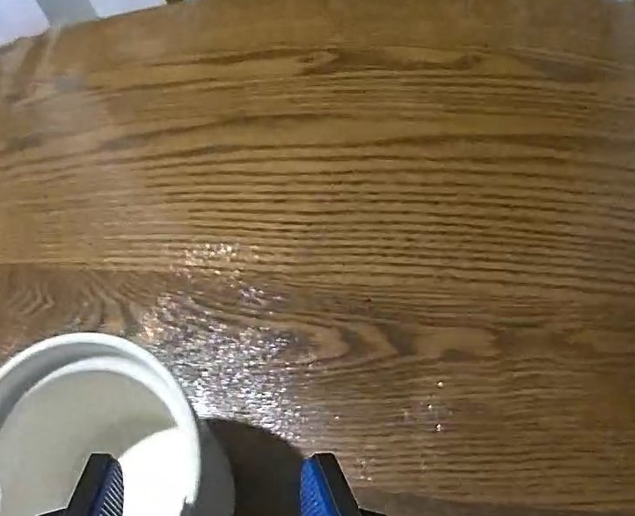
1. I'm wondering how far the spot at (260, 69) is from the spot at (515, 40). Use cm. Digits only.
16
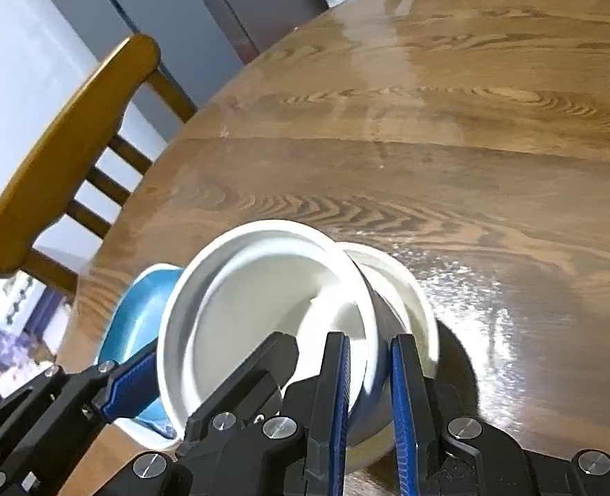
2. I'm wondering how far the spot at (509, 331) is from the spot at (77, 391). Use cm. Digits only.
23
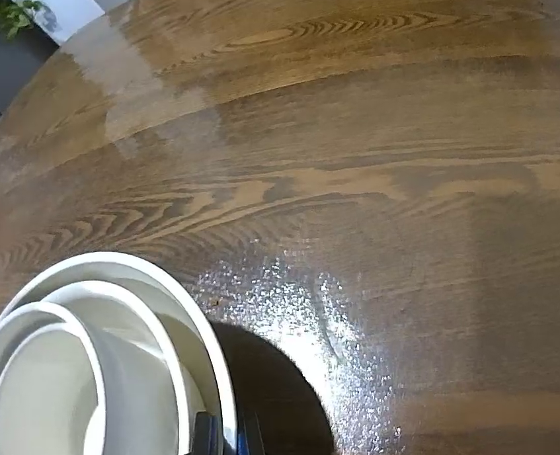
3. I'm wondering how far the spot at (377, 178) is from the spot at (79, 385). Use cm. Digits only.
17
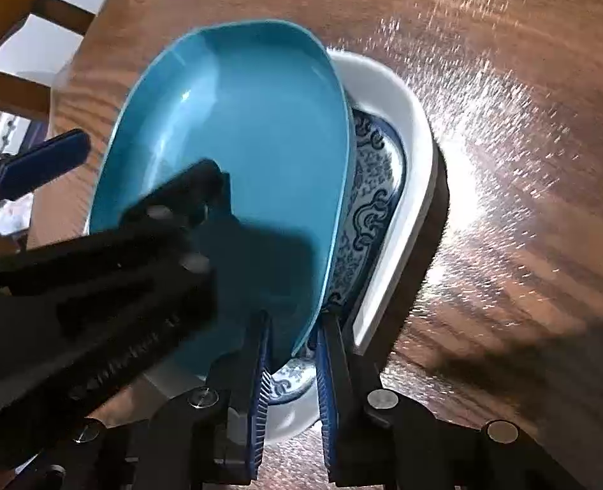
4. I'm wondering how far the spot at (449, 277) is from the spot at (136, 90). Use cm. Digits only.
15
